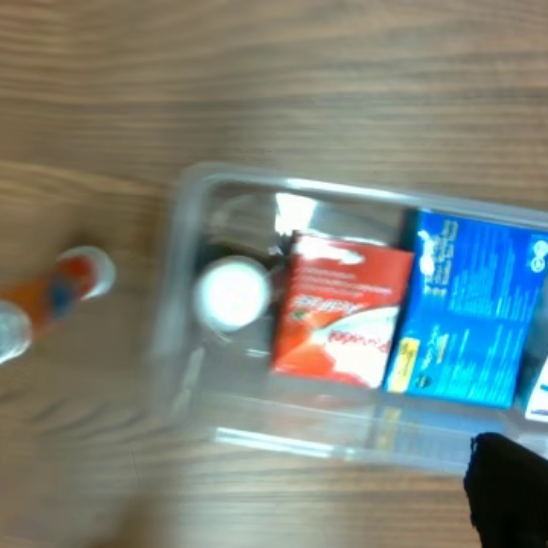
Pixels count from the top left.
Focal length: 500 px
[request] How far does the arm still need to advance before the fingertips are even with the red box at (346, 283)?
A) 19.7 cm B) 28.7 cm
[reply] A
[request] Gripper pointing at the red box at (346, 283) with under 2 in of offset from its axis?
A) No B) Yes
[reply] A
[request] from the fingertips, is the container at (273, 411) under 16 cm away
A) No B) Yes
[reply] A
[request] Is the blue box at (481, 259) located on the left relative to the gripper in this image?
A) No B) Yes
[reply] A
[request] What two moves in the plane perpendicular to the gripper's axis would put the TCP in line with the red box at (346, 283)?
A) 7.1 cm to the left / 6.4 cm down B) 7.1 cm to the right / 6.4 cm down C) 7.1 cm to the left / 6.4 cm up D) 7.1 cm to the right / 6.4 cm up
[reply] B
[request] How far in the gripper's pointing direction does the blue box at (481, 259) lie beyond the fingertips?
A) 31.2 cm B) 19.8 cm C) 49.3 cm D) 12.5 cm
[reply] B
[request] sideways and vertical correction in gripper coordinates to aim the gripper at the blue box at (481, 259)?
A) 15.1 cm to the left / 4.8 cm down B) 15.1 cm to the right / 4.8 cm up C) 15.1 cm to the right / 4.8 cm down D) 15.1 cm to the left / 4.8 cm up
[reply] C
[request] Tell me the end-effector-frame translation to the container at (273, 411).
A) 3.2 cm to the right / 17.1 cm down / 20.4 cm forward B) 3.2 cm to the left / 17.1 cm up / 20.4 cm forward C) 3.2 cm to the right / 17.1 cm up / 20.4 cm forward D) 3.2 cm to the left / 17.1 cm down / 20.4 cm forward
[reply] A
